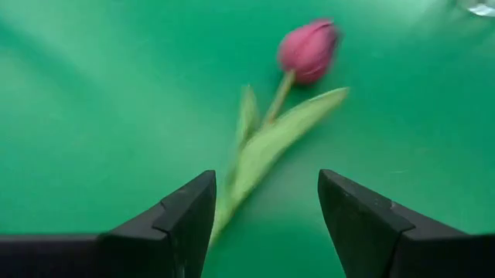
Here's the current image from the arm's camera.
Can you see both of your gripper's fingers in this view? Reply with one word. Yes
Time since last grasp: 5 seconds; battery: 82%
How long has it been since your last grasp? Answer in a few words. 5 seconds
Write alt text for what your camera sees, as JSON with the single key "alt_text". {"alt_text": "A pink tulip with green leaves lying on a green surface, with two black gripper fingers at the bottom edge"}
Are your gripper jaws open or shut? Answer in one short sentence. My gripper jaws are open.
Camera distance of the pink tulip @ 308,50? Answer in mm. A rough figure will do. 166
